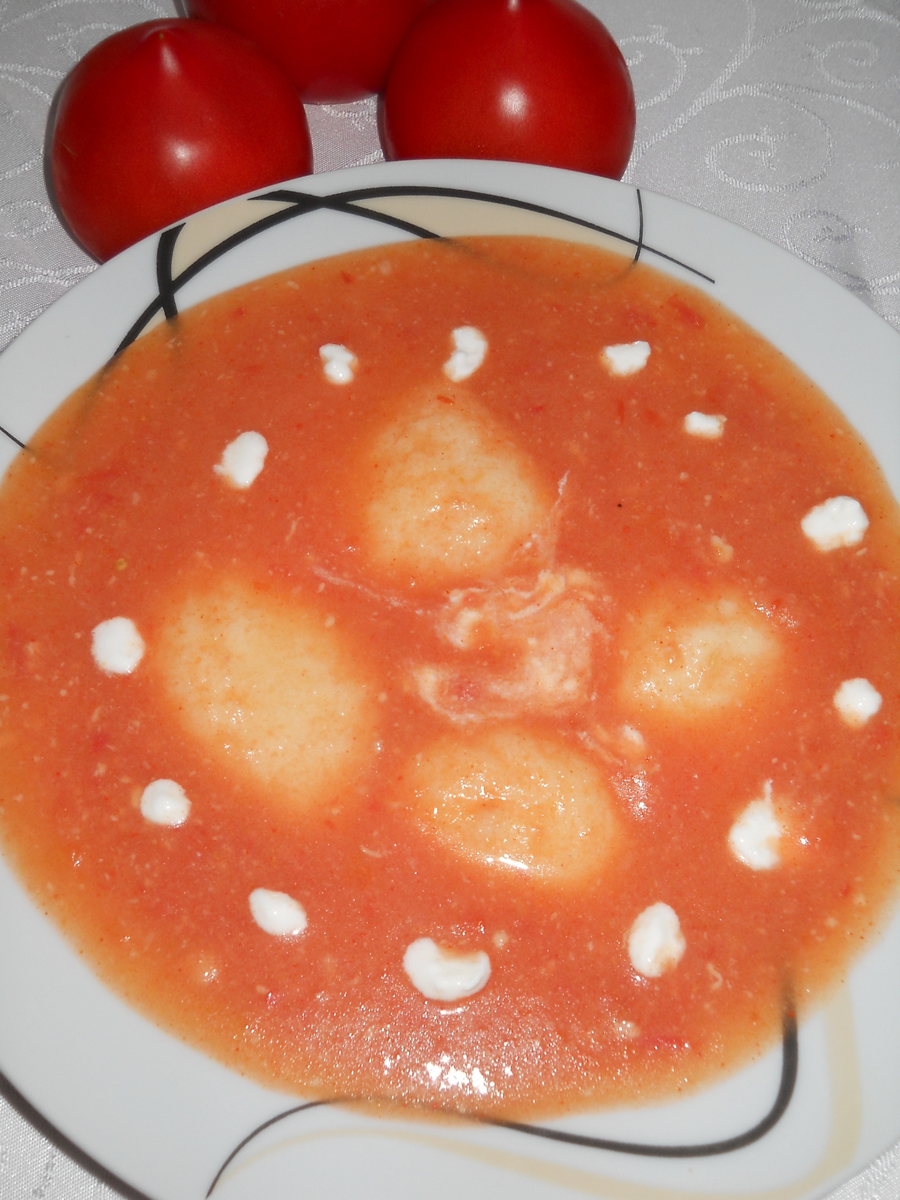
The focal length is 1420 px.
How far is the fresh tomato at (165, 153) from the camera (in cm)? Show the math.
Edges: (54, 193), (296, 90)
Real size ≈ 6.0 cm
Apparent size = sqrt((296 - 54)^2 + (193 - 90)^2) = 263 px
Depth = focal length * real size / apparent size = 1420 * 6.0 / 263 = 32.4 cm
